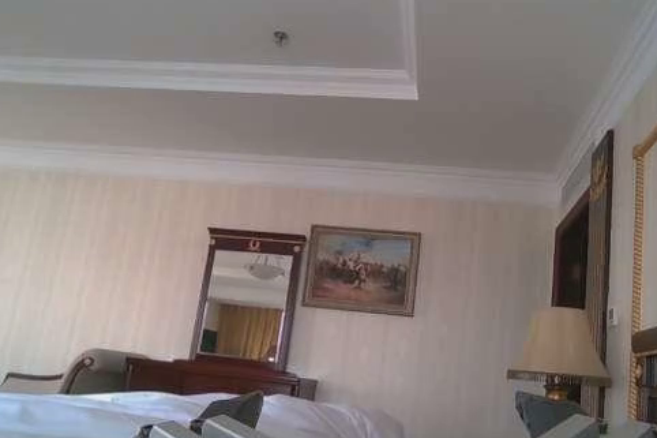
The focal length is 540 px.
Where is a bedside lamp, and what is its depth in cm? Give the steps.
Position in the image: (559, 356)
Endpoints: (511, 369), (592, 341)
Size in pixels = √((592 − 511)² + (369 − 341)²) = 86 px
True size ≈ 35.7 cm
Depth = focal length × true size ÷ size in pixels = 540 × 35.7 ÷ 86 = 224.2 cm
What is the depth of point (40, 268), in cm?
412.1
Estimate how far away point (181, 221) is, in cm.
406.2
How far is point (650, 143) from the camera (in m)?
2.068
